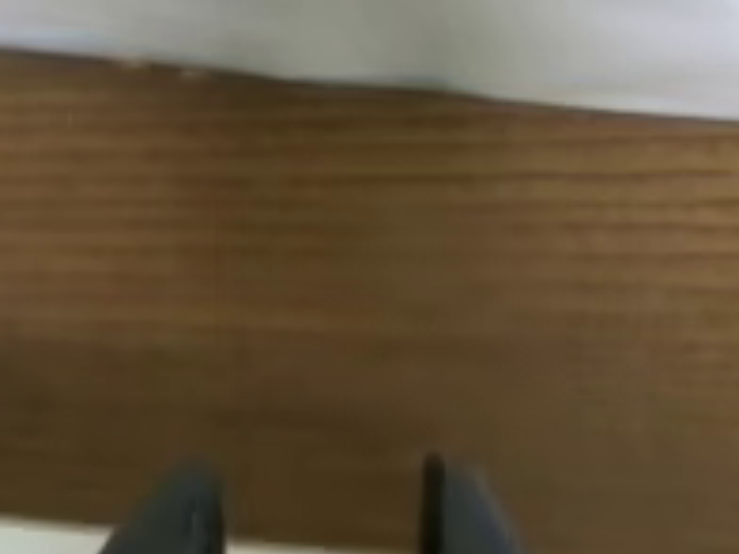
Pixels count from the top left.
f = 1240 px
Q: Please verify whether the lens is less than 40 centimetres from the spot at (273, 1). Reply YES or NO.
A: YES.
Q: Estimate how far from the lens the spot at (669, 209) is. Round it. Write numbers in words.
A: Thirty-seven centimetres.
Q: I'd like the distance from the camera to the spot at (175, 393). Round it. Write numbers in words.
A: Thirty-four centimetres.
